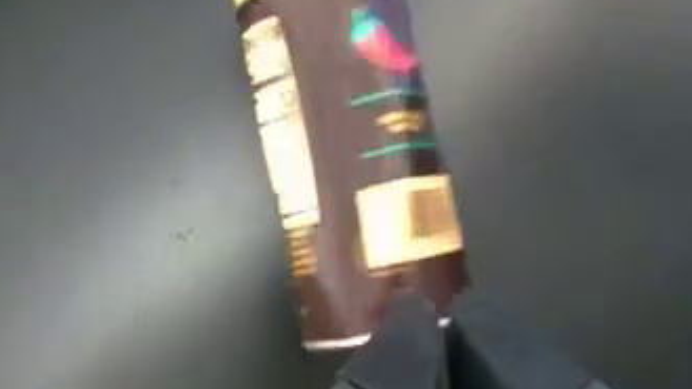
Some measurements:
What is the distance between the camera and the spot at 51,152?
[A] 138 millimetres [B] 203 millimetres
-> B
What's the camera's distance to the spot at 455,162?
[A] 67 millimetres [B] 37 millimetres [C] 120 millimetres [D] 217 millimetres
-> D
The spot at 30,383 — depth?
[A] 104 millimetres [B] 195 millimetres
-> B
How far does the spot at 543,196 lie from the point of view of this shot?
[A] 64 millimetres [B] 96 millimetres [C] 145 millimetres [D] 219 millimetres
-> D
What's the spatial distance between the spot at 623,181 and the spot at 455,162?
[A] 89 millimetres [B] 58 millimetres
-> B
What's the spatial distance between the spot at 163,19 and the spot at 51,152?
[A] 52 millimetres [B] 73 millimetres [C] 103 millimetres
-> A
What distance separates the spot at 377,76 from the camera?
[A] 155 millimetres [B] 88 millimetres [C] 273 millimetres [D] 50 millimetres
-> A
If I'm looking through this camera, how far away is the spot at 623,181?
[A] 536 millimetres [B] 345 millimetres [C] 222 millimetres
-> C
